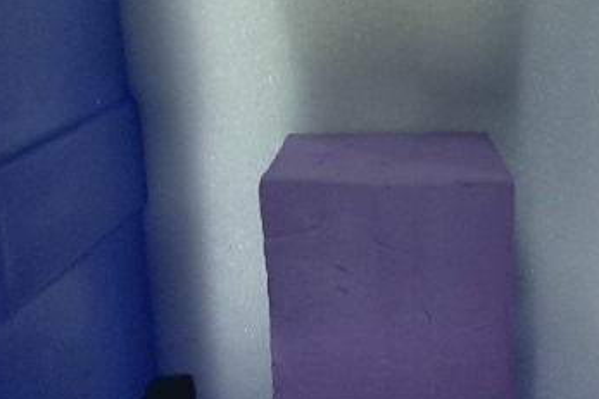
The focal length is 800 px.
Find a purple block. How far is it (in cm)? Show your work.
Position in the image: (390, 282)
Endpoints: (268, 288), (514, 278)
Size in pixels = √((514 - 268)² + (288 - 278)²) = 246 px
Real size ≈ 5.6 cm
Depth = focal length · real size / size in pixels = 800 · 5.6 / 246 = 18.2 cm
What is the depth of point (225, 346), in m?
0.246
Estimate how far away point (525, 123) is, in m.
0.235
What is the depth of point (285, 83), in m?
0.234
